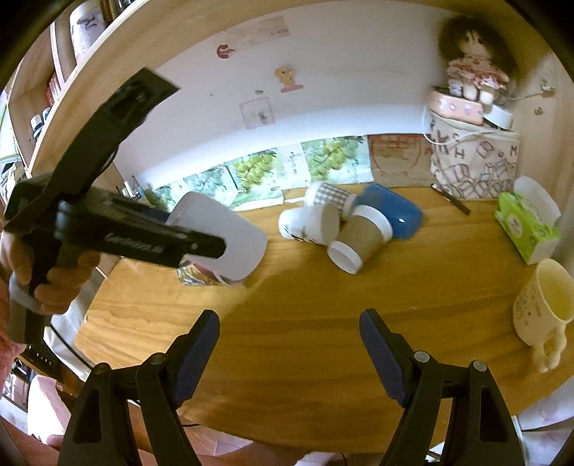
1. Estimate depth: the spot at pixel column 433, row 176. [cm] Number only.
42.2
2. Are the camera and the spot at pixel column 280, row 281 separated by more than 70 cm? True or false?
False
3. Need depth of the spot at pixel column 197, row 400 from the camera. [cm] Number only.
23.0
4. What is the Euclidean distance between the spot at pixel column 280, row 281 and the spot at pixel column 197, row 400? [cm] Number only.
22.0
